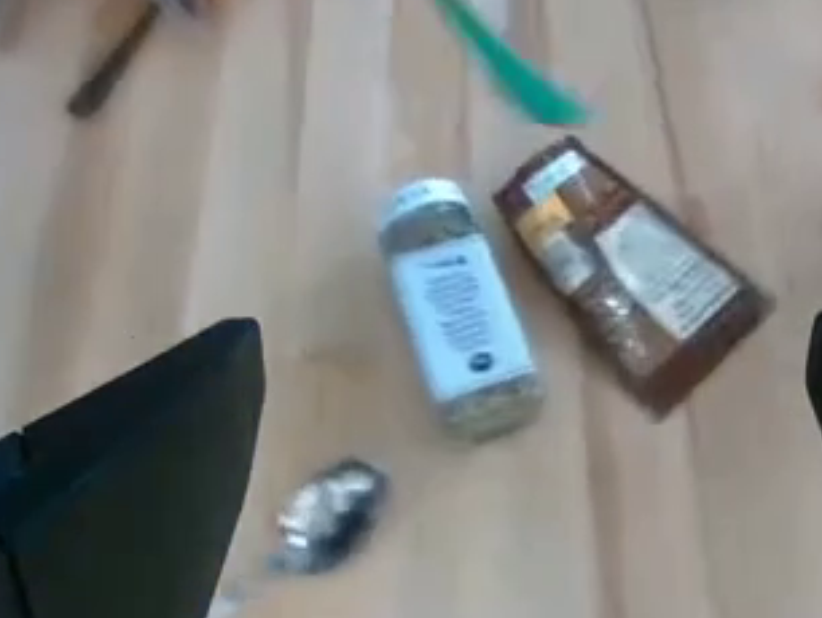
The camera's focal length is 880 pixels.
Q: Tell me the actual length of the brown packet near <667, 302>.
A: 12.1 centimetres.
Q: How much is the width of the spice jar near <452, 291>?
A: 4.3 centimetres.
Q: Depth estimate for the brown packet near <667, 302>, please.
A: 39.0 centimetres.
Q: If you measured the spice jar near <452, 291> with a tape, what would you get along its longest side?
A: 11.0 centimetres.
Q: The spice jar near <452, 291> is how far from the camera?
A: 35.4 centimetres.
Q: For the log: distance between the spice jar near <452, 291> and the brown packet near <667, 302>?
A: 10.2 centimetres.
